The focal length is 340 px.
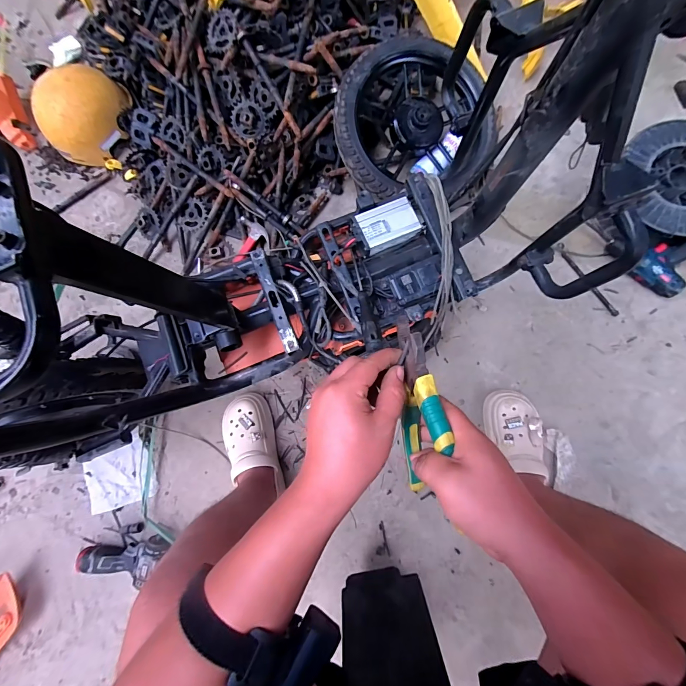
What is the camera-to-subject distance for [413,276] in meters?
0.558

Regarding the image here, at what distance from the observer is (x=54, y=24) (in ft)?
3.688

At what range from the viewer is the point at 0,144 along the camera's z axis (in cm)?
26.2

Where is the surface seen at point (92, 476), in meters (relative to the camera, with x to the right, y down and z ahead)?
(-0.609, 0.324, 0.819)

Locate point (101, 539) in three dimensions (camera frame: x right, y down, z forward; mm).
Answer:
(-571, 464, 796)

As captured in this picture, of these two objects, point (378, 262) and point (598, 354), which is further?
point (598, 354)

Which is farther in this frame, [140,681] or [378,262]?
[378,262]

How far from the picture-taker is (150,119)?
0.889m

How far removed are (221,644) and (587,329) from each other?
92.2 cm

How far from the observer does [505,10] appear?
14.42 inches

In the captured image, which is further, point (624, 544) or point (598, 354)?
point (598, 354)

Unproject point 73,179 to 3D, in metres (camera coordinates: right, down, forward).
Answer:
(-0.797, -0.485, 0.997)

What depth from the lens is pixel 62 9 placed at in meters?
1.144

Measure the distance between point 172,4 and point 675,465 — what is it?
163.1cm

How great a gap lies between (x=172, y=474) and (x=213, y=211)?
2.197 ft

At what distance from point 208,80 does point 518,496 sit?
3.487 feet

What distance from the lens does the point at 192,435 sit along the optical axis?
840mm

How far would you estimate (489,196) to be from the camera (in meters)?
0.465

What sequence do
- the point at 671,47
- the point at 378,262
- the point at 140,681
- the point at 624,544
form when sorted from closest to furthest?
the point at 140,681
the point at 624,544
the point at 378,262
the point at 671,47

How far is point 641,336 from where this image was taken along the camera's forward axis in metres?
0.809

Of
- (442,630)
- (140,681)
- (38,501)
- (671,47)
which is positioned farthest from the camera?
(671,47)

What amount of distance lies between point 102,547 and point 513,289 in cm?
115.3

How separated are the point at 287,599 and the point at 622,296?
97.8cm
